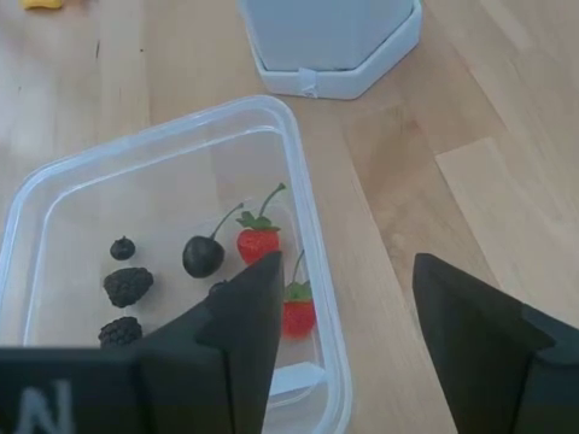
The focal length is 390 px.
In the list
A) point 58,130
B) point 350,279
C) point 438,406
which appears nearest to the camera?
point 438,406

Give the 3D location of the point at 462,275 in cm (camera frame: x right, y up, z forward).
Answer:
(4.0, -1.3, 8.9)

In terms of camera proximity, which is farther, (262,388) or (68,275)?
(68,275)

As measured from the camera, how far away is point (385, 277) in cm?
21.3

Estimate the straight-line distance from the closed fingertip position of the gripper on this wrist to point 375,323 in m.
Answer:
0.107

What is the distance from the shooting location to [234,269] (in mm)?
239

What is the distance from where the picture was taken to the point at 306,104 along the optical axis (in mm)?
280

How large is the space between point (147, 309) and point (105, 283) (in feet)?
0.093

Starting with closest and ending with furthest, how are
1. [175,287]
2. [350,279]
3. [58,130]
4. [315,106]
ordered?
[350,279] → [175,287] → [315,106] → [58,130]

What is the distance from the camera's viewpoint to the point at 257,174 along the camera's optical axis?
0.789 ft

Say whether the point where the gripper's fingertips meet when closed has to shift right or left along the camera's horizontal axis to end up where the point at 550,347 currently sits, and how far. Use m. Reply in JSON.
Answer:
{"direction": "right", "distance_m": 0.024}

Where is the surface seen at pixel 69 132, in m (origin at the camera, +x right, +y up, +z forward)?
(-0.187, 0.072, 0.346)

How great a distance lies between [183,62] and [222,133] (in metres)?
0.167

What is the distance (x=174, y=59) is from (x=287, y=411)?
292 mm

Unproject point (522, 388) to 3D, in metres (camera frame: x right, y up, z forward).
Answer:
(0.037, -0.027, 0.060)

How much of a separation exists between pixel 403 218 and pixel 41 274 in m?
0.202

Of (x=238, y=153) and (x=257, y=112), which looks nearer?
(x=257, y=112)

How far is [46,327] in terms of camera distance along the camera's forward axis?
0.267 m

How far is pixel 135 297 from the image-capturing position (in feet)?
0.781

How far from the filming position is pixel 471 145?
0.753 feet

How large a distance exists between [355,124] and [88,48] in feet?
0.952

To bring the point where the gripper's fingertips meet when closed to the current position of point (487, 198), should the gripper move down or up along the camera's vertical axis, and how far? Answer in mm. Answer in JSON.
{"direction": "up", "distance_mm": 29}

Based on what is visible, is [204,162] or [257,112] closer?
[257,112]

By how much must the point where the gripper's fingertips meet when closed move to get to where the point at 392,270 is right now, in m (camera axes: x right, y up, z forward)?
(0.039, -0.011, 0.105)

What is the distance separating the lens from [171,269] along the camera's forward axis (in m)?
0.252

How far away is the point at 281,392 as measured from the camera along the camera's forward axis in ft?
0.661

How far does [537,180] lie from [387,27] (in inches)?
5.06
